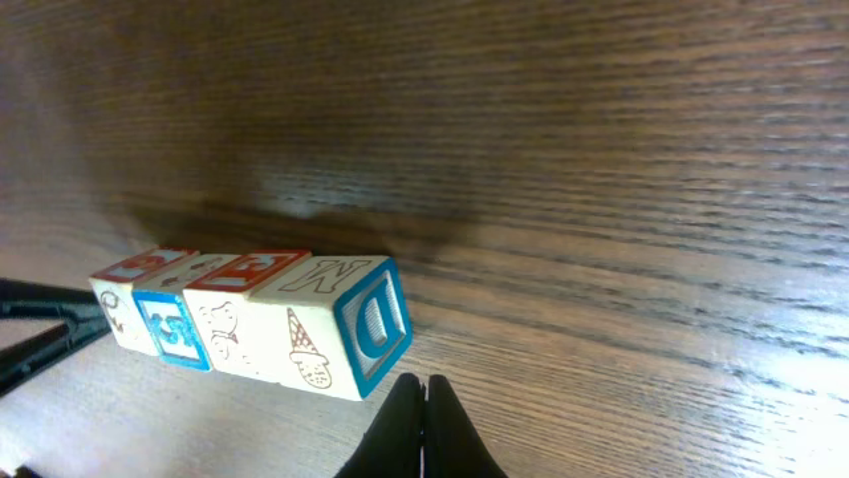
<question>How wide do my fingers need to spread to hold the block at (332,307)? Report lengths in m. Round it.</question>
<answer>0.04 m</answer>
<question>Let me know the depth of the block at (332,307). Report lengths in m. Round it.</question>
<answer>0.10 m</answer>
